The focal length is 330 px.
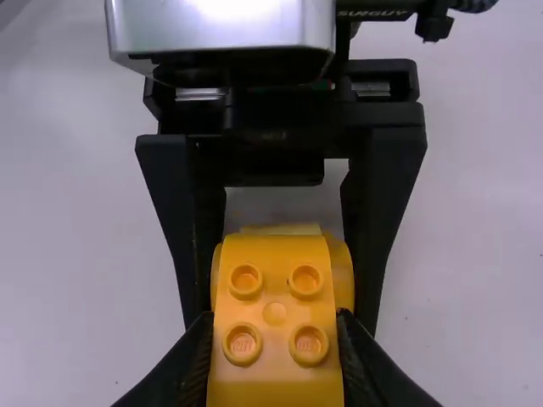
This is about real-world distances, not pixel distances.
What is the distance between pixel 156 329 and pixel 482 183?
0.192 metres

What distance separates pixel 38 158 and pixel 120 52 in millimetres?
193

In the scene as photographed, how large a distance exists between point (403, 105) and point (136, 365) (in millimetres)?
145

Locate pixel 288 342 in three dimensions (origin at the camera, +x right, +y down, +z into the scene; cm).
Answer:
(0.4, 3.3, 8.2)

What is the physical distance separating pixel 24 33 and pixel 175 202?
1.121 ft

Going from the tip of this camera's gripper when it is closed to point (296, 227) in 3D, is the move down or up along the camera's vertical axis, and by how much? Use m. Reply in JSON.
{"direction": "up", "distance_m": 0.027}

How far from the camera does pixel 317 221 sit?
0.588 ft

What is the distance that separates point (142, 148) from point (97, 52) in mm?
253

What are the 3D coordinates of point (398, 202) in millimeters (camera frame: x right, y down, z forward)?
(42, -2, 111)

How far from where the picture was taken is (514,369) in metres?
0.133

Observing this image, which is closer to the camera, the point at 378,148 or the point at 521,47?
the point at 378,148

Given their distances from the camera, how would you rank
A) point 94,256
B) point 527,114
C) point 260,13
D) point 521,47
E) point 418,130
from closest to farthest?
1. point 260,13
2. point 418,130
3. point 94,256
4. point 527,114
5. point 521,47

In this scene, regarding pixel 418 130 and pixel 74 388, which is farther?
pixel 74 388

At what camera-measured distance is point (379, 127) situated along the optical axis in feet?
0.355

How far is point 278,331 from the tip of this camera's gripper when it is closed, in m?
0.012

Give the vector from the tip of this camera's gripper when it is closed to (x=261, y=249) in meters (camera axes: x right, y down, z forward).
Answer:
(-0.004, -0.022, 0.003)

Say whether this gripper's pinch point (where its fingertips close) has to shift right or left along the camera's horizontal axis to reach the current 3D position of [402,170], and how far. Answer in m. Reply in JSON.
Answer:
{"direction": "right", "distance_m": 0.042}

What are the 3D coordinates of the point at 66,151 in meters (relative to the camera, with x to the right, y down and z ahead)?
(-0.137, -0.037, 0.220)

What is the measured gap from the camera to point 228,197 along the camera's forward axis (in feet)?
0.629

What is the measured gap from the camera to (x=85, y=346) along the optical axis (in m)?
0.144

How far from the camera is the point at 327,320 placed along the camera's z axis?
0.085 metres

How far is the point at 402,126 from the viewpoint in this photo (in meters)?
0.108

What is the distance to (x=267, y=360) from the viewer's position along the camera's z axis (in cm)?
7.9

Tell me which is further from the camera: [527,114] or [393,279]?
[527,114]

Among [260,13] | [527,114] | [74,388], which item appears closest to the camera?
[260,13]

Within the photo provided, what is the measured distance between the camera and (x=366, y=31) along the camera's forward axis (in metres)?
0.306
